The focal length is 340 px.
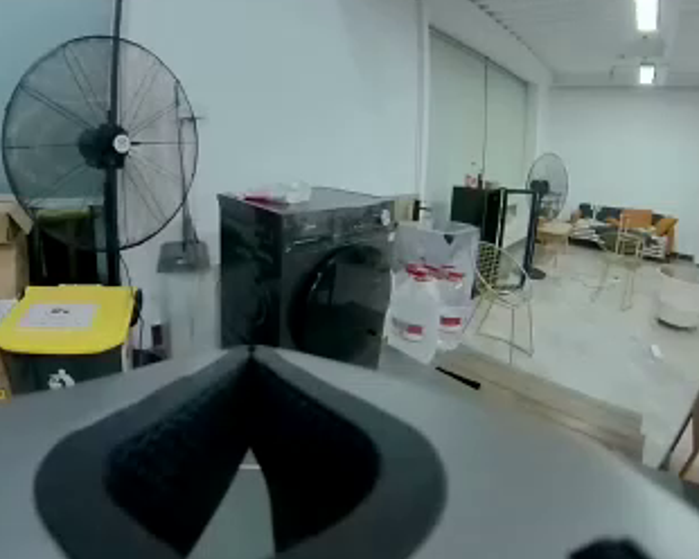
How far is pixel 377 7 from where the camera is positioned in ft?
6.86

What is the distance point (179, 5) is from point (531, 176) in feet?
13.88

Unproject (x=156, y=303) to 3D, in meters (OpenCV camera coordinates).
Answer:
(-0.942, 0.161, 1.561)

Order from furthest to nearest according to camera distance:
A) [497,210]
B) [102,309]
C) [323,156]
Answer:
[497,210], [323,156], [102,309]

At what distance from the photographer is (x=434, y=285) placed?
2.01m

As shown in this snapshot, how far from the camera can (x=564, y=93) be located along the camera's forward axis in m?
5.45

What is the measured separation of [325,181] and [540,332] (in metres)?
2.27

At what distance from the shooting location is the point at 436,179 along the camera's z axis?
3.48 meters

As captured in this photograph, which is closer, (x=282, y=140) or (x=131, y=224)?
(x=131, y=224)

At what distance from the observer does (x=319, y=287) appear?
1.25 meters

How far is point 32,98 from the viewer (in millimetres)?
643

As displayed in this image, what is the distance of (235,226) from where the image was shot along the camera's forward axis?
1318 mm

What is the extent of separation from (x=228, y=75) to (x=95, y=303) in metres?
1.29

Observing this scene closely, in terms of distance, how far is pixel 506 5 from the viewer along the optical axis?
2.89 meters

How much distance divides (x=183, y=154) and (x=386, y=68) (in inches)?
69.66

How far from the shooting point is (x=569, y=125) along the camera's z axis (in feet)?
18.21

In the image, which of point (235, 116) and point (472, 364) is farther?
point (472, 364)

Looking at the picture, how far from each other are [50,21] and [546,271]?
565.5 centimetres

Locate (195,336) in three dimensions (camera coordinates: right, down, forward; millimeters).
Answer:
(-745, 317, 1623)

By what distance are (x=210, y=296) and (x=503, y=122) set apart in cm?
491.4

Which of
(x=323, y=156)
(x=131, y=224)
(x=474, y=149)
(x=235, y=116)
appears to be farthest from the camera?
(x=474, y=149)

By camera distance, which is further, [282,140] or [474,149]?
[474,149]

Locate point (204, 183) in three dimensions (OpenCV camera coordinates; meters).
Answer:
(-0.725, -0.466, 1.564)
